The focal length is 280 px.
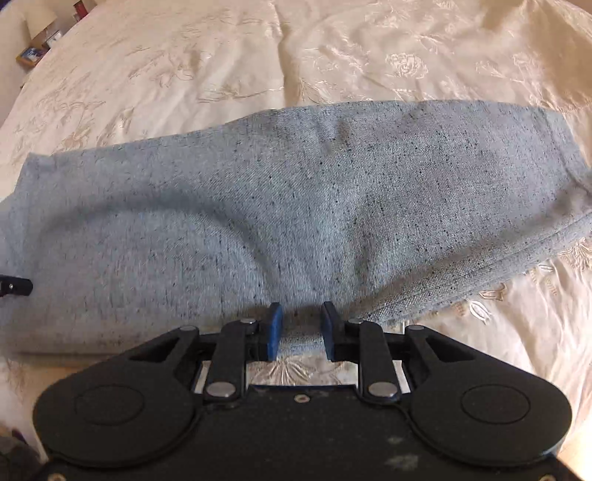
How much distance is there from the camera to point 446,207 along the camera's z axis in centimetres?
13.4

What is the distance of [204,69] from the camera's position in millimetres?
225

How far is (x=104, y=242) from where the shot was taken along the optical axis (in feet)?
0.477

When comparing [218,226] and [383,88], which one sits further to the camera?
[383,88]

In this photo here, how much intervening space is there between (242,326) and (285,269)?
4.8 centimetres

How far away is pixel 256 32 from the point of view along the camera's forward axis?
0.243 meters

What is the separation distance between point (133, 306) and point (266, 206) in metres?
0.094

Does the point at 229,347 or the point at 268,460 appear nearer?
the point at 268,460

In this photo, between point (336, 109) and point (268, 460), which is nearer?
point (268, 460)

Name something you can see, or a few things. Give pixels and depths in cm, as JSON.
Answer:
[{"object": "bedspread", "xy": [407, 56], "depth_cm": 21.2}]

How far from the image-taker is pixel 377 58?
21.1cm

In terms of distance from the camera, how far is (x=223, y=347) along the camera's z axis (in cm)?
7.4

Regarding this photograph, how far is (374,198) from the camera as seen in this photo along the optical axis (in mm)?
140

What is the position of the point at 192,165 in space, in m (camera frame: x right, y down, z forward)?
(-0.067, -0.048, 0.153)

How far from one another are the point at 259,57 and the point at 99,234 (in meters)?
0.210

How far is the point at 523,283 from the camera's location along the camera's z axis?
0.414 ft

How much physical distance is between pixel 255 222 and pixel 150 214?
68mm

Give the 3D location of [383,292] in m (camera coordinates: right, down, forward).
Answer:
(0.037, 0.022, 0.124)
